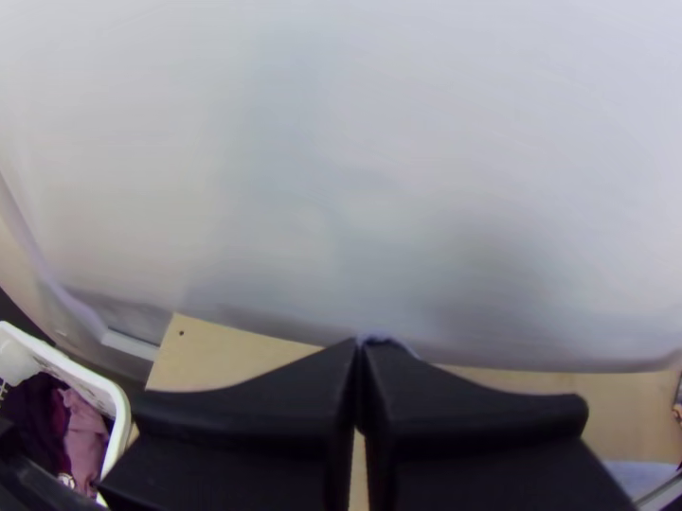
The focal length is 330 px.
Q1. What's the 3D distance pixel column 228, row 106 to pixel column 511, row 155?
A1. Approximately 0.264 m.

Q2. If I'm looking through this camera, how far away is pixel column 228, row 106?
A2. Approximately 0.262 m.

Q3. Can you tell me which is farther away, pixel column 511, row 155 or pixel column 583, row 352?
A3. Pixel column 583, row 352.

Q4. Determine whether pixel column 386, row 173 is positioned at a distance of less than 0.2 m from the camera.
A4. Nope.

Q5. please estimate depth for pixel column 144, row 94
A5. Approximately 0.247 m.

